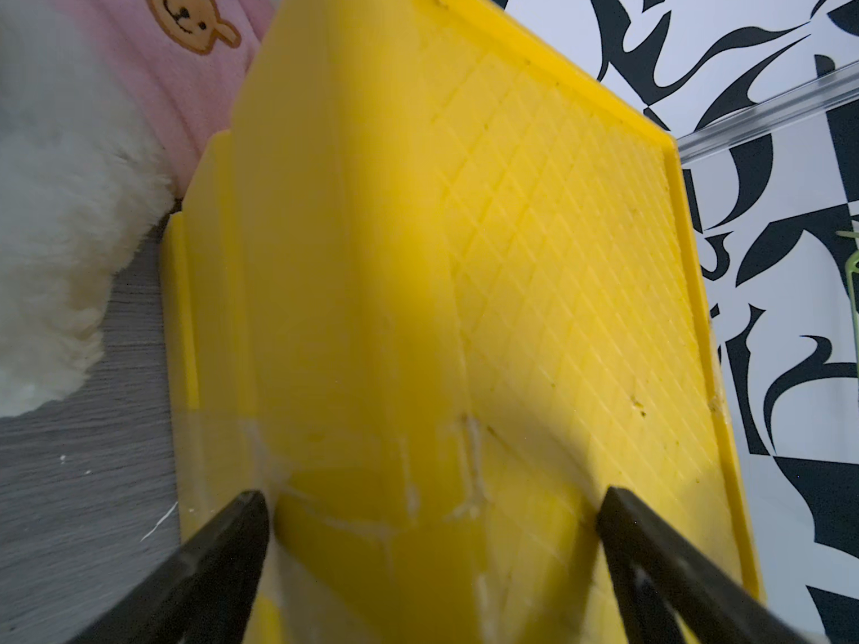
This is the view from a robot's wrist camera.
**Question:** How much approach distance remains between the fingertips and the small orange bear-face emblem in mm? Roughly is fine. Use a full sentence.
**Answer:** Along the tool axis, the small orange bear-face emblem sits beyond the tool tip by 149 mm.

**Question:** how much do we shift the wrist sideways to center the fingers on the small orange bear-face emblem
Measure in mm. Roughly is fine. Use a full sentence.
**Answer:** The left/right gap between the gripper fingers and the small orange bear-face emblem measures 112 mm to the left.

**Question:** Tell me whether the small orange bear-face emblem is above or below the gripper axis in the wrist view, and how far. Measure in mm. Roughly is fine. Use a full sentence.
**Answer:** From the hand camera's perspective, the small orange bear-face emblem is offset from the gripper centerline by 123 mm up.

